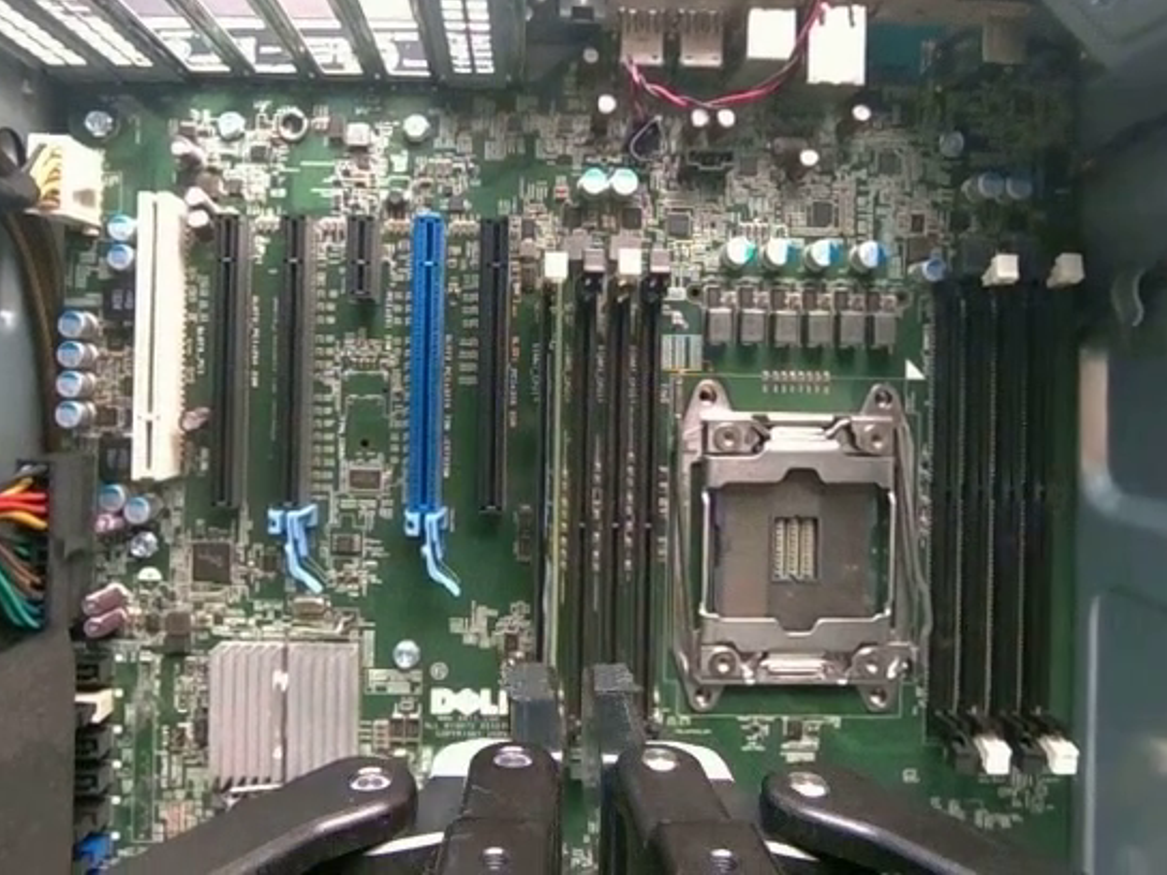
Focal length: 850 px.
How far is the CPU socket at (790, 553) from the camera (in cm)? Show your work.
Real size ≈ 8.4 cm
Edge pixels: (790, 414), (790, 685)
Apparent size = 685 - 414 = 271 px
Depth = focal length × real size / apparent size = 850 × 8.4 / 271 = 26.3 cm
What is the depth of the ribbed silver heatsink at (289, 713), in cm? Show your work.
Real size ≈ 4.4 cm
Edge pixels: (209, 713), (357, 713)
Apparent size = 357 - 209 = 148 px
Depth = focal length × real size / apparent size = 850 × 4.4 / 148 = 25.3 cm
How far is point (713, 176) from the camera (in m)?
0.27
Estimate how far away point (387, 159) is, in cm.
26.8
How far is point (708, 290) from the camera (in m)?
0.27
